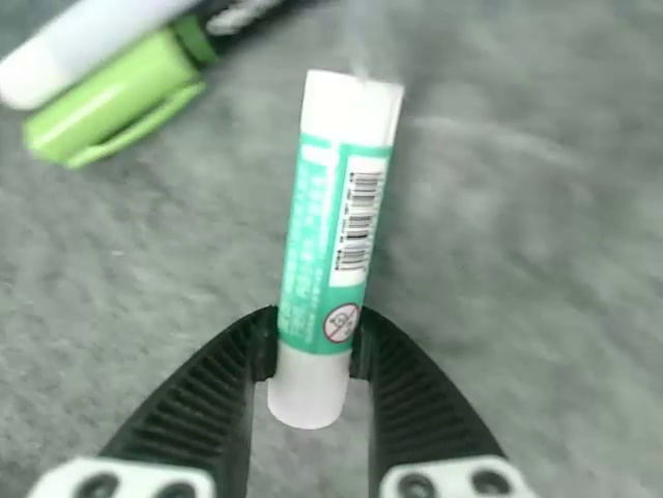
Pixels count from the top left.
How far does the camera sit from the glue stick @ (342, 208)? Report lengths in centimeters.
9.9 cm from the camera.

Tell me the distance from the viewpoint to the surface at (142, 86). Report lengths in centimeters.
Looks like 10.1 cm.

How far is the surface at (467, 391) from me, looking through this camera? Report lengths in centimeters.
Estimated at 14.0 cm.

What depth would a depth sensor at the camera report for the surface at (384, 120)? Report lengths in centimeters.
9.4 cm from the camera.

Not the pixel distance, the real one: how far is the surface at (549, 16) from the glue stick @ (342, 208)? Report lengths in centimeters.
Best guess: 6.3 cm.

